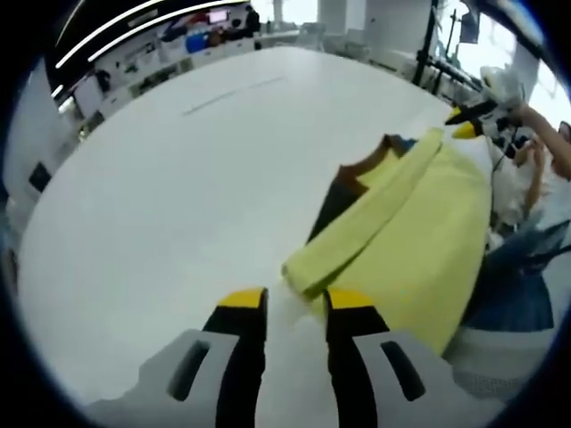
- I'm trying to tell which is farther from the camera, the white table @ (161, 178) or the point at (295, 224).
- the white table @ (161, 178)
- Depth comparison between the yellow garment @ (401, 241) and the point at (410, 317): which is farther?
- the yellow garment @ (401, 241)
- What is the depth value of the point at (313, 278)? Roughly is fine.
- 13 centimeters
